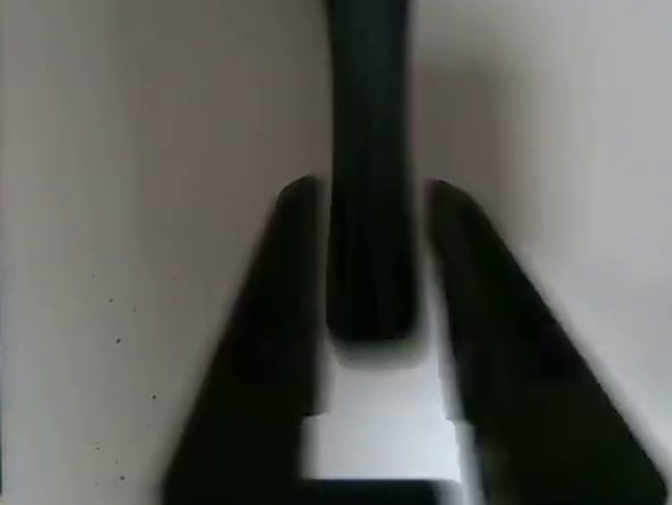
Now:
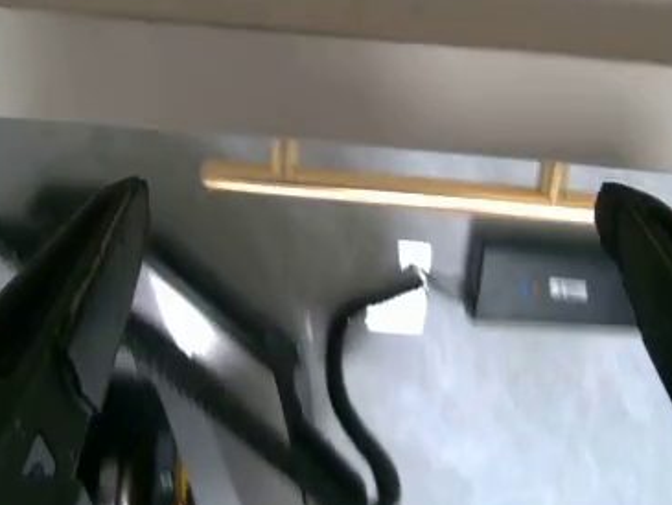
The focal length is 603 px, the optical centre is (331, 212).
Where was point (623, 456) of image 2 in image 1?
out of view
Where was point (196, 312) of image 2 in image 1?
out of view
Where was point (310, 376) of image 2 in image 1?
out of view
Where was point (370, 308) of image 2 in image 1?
out of view
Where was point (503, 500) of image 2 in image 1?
out of view
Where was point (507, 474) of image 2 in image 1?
out of view
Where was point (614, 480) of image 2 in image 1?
out of view
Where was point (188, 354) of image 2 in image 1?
out of view
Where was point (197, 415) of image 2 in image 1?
out of view
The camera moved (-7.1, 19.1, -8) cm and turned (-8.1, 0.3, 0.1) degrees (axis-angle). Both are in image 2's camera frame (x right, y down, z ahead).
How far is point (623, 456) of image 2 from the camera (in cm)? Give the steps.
In image 1: out of view, so can't triangulate
Depth by eye ≈ 78.0 cm
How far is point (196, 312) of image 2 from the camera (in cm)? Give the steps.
In image 1: out of view, so can't triangulate
Depth by eye ≈ 43.8 cm
